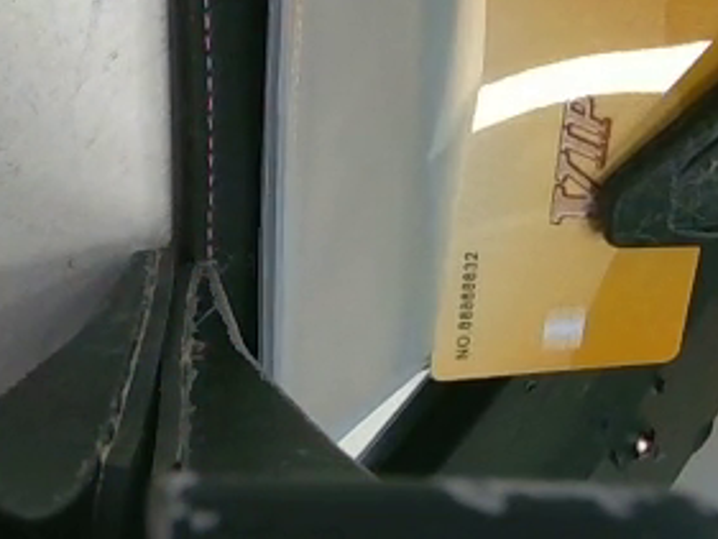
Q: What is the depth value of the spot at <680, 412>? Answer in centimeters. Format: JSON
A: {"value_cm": 35}
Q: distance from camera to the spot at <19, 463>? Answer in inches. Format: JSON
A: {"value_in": 3}
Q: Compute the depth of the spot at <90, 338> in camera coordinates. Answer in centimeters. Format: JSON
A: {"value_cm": 11}
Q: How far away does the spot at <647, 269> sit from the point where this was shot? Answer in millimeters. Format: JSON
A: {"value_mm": 211}
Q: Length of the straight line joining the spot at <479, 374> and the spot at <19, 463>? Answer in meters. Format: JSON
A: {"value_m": 0.15}
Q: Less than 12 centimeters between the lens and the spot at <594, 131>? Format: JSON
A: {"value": false}
